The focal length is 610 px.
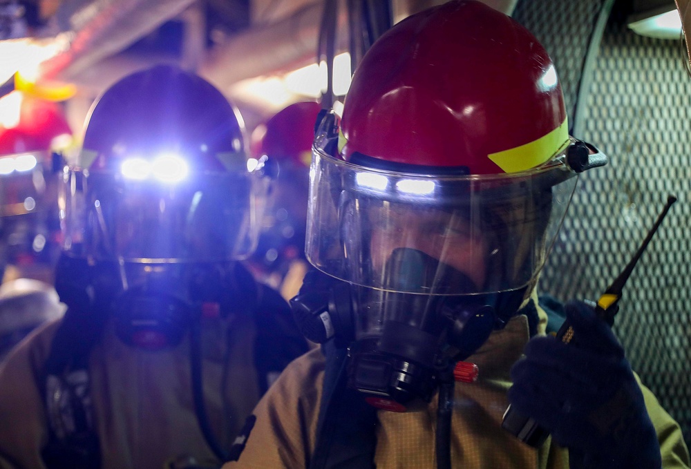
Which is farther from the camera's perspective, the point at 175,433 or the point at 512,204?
the point at 175,433

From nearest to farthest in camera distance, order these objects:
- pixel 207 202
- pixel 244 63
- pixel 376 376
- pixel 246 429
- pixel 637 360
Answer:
pixel 376 376, pixel 246 429, pixel 637 360, pixel 207 202, pixel 244 63

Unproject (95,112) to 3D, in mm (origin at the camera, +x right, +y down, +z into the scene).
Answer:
(-898, -439, 2170)

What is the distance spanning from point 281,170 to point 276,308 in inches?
30.6

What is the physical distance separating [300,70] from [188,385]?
2755mm

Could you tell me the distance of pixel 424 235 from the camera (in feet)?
3.70

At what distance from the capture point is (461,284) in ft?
3.72

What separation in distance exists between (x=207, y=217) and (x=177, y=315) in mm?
348

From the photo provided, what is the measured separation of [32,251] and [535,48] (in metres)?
5.88

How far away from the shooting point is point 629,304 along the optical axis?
175 cm

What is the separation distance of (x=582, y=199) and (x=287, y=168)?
4.49 feet

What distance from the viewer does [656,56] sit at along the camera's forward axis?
174 centimetres

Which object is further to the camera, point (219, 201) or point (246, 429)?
point (219, 201)

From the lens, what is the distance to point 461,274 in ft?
3.72

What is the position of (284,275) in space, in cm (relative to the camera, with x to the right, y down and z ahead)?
(-41, 27, 402)

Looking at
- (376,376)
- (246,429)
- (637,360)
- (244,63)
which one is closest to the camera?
(376,376)

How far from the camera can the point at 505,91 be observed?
1.12m

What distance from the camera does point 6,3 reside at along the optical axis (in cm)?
317

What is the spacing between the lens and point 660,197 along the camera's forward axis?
174 cm

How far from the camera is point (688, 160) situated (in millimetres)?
1741

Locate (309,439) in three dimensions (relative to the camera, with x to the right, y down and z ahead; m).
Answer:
(-0.08, 0.44, 1.31)

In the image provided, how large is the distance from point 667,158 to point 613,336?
3.02ft
